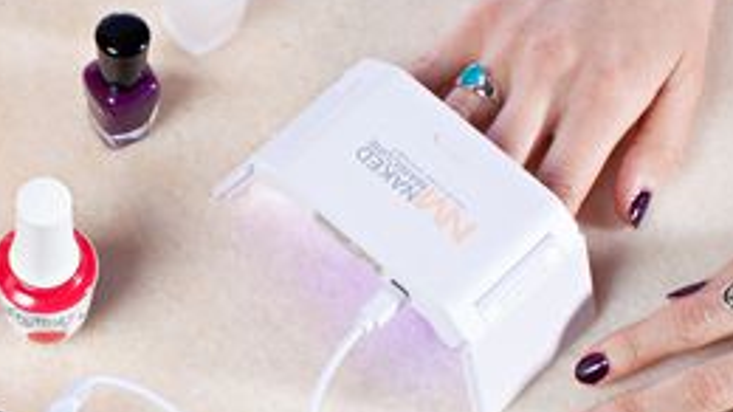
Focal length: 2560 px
What is the depth value of the spot at pixel [500, 410] in inches? Round it.
around 36 inches
Say the depth of the red cap nail polish bottle @ [46, 266]. Answer in inches. Round it.
around 35 inches
what depth is the white led nail lamp @ [438, 221] at
Answer in inches. Round it.
around 35 inches
How far do you reckon the white led nail lamp @ [438, 221] is from the red cap nail polish bottle @ [46, 266] in inches? Round it.
around 5 inches
How far do you reckon the spot at pixel [551, 351] is from the spot at pixel [500, 410] in inches? Round it.
around 1 inch
is the spot at pixel [415, 46] further away than 50 inches from cam
Reply YES or NO.
NO
Compute the norm of the vector from the spot at pixel [415, 46] to the spot at pixel [551, 359]. Answer in inches. Round it.
around 5 inches
